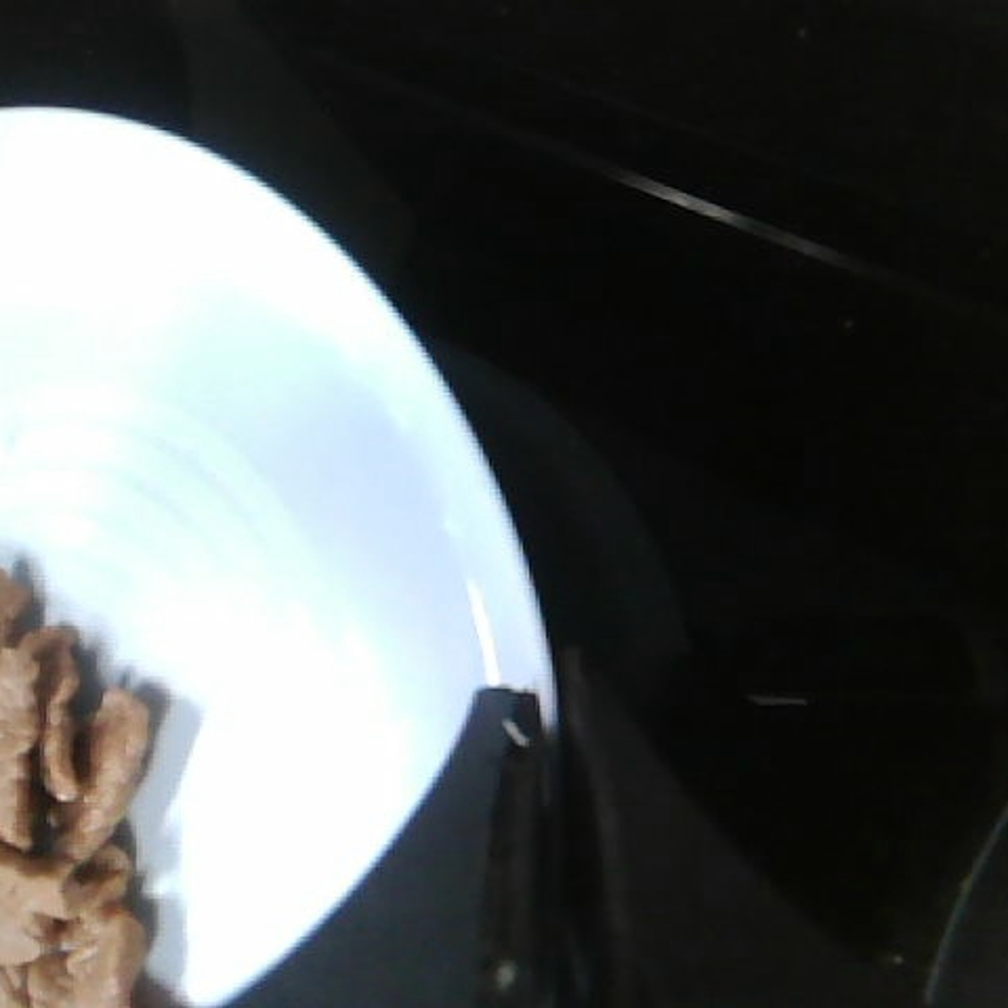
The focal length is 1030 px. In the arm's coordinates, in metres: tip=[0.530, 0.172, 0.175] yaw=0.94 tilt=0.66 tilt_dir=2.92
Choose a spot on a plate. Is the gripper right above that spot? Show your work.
Plate: at (145, 397)
Where the gripper would land: (647, 753)
Gap right in the picture ≈ -0.062 m
Gap up in the picture ≈ 0.051 m
Picture right, in the arm's axes = (cos(yaw), sin(yaw)) = (cos(0.94), sin(0.94)) = (0.590, 0.808)
Picture up, in the arm's axes = (-sin(yaw), cos(yaw)) = (-0.808, 0.590)
Move = gap right × picture right + gap up × picture up = -0.062 × (0.590, 0.808) + 0.051 × (-0.808, 0.590) = (-0.078, -0.020) m
Target = tip + move = (0.530, 0.172) + (-0.078, -0.020) = (0.452, 0.152) m
Length of the move = √((-0.078)² + (-0.020)²) = 0.081 m
Lined up (within 0.02 m)? 0.081 ≥ 0.02, so no
